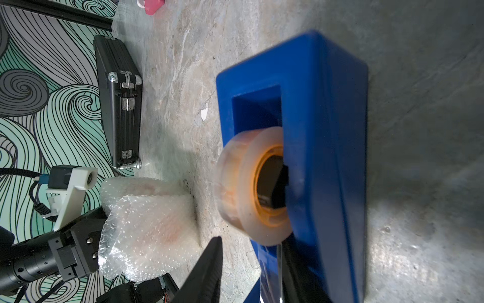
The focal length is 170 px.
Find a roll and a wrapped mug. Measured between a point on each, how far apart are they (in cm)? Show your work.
Roll: at (235, 183), depth ≈ 6.6 cm
Wrapped mug: at (168, 231), depth ≈ 23.7 cm
Gap in the image plane ≈ 14.0 cm
Depth gap = 23.7 − 6.6 = 17.1 cm
Total distance = √(gap in the image plane² + depth gap²) = √(14.0² + 17.1²) = 22.1 cm
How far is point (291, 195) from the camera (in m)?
0.07
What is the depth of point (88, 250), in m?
0.23
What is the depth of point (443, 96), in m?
0.08
